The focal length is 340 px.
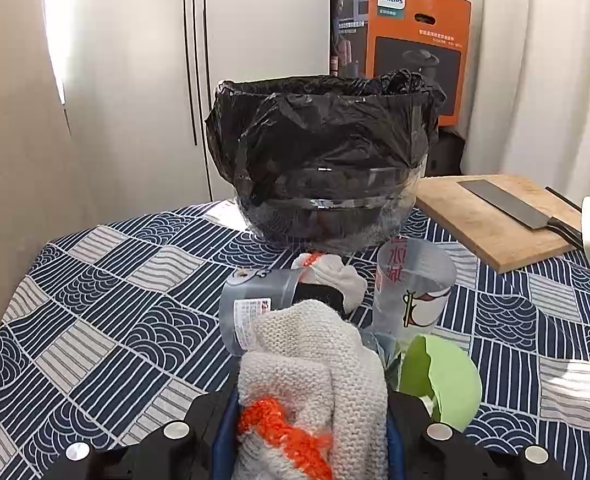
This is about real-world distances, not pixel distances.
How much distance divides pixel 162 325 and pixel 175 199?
1.067 meters

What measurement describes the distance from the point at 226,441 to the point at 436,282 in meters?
0.212

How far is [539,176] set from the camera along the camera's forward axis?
0.881 m

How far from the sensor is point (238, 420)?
8.3cm

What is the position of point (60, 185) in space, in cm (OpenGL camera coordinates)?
(-47.6, 12.7, -56.5)

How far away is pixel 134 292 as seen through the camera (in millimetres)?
343

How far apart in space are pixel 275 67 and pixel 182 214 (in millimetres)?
882

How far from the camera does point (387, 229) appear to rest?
386 millimetres

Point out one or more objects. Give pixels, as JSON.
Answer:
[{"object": "clear cup", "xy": [412, 288]}]

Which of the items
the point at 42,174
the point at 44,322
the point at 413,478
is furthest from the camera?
the point at 42,174

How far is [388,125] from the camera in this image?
0.279 meters

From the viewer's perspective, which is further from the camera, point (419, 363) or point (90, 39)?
point (90, 39)

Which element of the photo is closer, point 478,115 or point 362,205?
point 362,205

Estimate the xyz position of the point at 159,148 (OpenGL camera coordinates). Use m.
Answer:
(-0.497, 0.347, -1.155)

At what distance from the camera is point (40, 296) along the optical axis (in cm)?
33.7

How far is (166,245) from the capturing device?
0.414 m

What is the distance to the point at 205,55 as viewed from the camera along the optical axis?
40.60 inches

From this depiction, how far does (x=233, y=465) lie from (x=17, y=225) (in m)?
0.504
